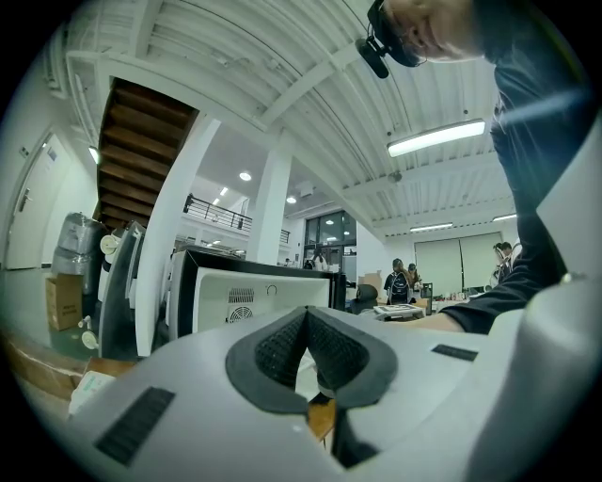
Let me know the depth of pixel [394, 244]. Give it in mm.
About 4579 mm

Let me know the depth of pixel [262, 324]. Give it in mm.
About 78 mm

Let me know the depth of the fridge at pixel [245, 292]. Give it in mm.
About 445 mm

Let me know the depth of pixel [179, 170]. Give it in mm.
About 954 mm

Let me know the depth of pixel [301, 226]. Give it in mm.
About 5121 mm

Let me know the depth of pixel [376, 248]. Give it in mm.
About 4763 mm

